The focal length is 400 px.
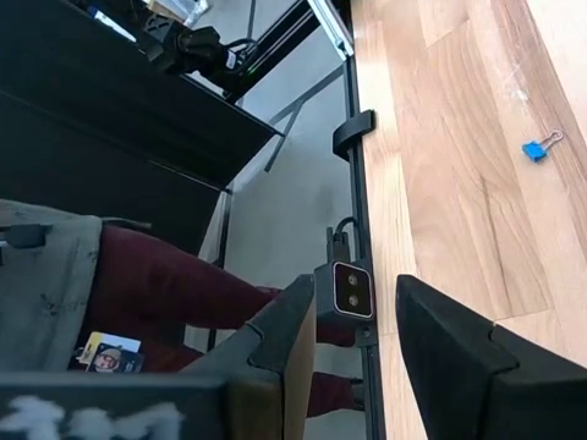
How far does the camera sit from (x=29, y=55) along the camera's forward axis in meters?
1.619

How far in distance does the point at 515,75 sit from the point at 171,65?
506mm

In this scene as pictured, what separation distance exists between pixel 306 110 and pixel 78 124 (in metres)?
1.101

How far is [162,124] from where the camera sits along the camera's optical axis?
2.027m

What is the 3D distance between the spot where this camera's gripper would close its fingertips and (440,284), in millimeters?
218

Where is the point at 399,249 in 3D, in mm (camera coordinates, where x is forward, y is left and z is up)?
(341, -93, -26)

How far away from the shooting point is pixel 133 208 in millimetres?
2170

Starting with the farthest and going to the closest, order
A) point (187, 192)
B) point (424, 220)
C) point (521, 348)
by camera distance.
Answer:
point (187, 192) > point (424, 220) > point (521, 348)

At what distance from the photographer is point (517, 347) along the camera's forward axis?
0.062 meters

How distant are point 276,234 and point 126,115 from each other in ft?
3.014

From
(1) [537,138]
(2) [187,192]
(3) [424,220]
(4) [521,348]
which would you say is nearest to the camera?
(4) [521,348]

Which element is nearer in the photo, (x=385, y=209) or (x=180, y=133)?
(x=385, y=209)

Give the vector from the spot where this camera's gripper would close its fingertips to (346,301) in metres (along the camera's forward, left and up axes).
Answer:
(0.208, -0.026, -0.046)

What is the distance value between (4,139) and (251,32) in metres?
1.881

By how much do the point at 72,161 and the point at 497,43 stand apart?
2031mm

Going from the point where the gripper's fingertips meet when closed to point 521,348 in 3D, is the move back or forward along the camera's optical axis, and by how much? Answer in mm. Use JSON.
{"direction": "back", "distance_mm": 46}

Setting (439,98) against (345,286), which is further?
(439,98)

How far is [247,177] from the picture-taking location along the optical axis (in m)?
2.354

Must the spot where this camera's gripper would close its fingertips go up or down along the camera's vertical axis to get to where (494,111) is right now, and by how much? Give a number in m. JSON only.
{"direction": "up", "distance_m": 0.107}

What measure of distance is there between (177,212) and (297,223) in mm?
869

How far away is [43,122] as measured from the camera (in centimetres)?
185.4

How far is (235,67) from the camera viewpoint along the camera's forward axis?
0.684 meters

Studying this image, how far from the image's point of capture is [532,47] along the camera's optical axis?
0.304 meters

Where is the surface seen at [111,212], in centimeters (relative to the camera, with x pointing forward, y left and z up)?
(209.5, 93.6, 4.0)

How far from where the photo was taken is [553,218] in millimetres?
253

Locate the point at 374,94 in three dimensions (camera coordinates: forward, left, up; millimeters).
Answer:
(435, -91, 139)

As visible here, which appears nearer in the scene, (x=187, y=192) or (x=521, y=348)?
(x=521, y=348)
